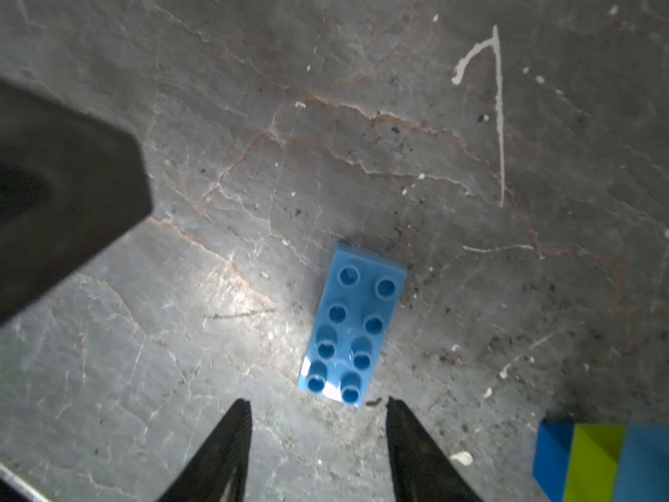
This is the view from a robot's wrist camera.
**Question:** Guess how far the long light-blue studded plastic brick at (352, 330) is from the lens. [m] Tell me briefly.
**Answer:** It's roughly 0.121 m from the lens.

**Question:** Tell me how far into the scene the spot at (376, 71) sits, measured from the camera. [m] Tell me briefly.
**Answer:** It's about 0.120 m away.

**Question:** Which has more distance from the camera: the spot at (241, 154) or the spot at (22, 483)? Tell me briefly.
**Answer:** the spot at (22, 483)

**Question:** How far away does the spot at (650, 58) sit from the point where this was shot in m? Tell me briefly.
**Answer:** It's roughly 0.121 m from the lens.

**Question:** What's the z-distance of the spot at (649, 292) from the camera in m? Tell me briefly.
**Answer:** Looks like 0.139 m.

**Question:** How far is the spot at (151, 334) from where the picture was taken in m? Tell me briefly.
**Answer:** I'd estimate 0.142 m.

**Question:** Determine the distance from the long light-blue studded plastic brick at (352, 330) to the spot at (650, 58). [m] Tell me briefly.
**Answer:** Close to 0.161 m.

